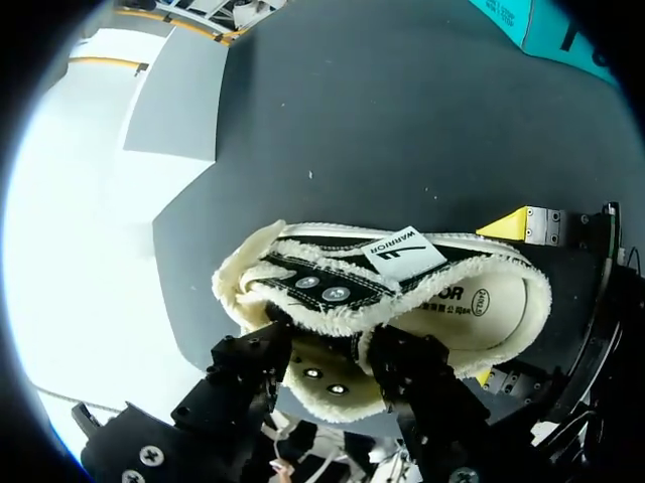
**Question:** Which has the lower depth value, the point at <200, 287> or the point at <396, 93>?
**Answer:** point at <396, 93>

**Question:** Compare the depth of the point at <502, 259> and the point at <160, 161>. Which is farther?
**Answer:** point at <160, 161>

**Question:** Could you tell me how far apart the point at <396, 93> and the point at <428, 275> really are in cm?
**Answer:** 15.1

